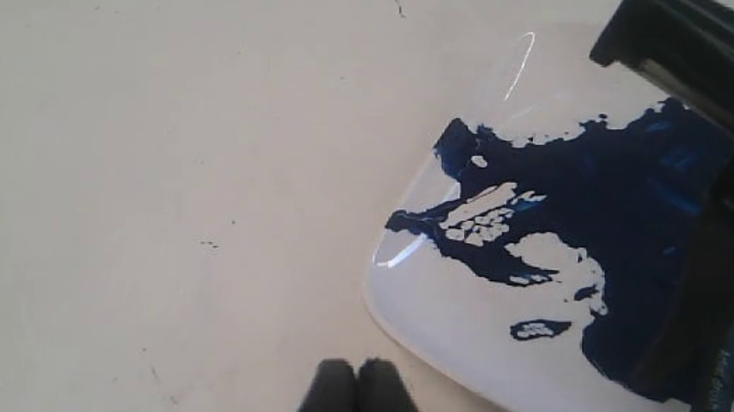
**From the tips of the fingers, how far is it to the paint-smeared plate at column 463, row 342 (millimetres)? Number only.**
156

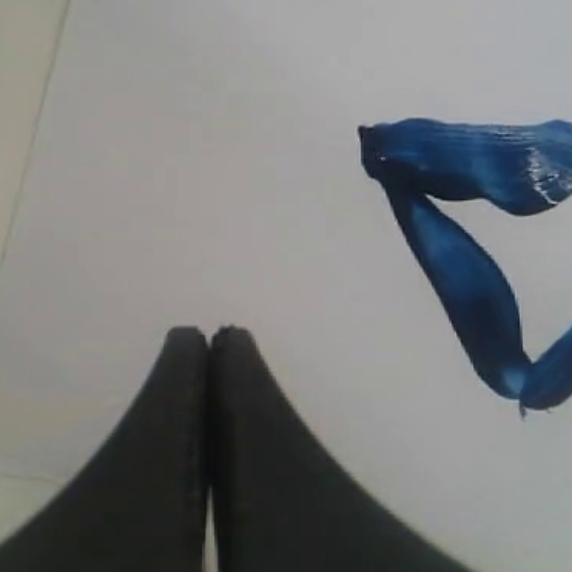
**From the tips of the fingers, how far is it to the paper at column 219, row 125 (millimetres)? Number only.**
117

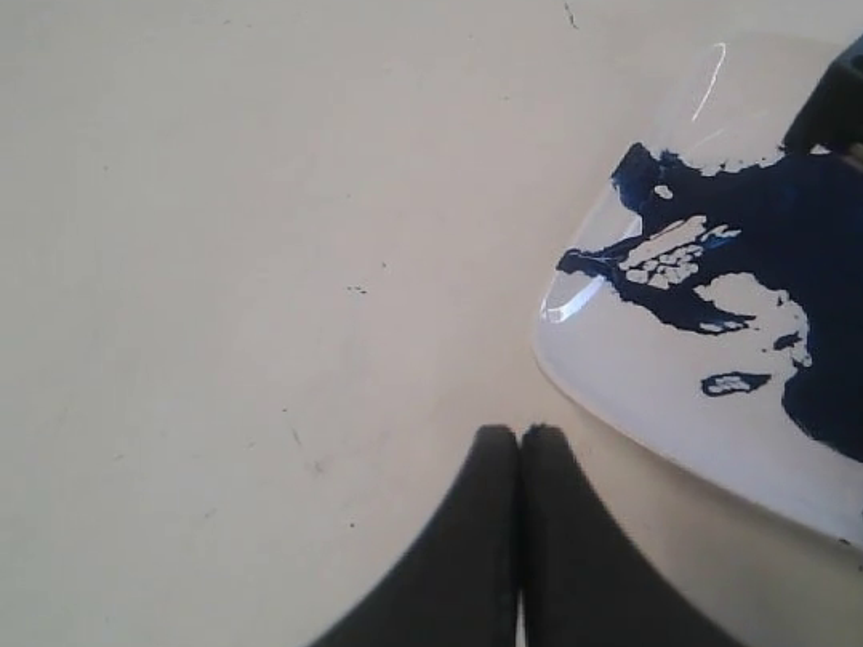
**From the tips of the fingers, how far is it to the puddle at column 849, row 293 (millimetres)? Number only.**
212

